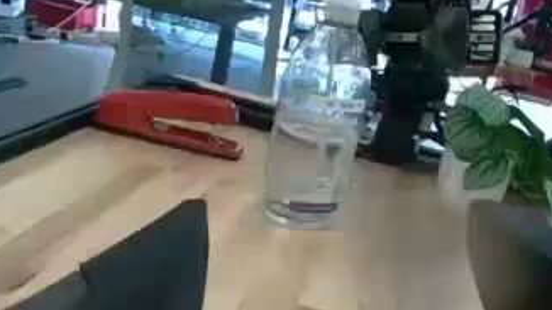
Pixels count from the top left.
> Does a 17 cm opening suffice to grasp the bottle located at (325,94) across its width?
yes
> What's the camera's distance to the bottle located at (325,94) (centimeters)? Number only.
45
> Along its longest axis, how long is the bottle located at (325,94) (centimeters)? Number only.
19
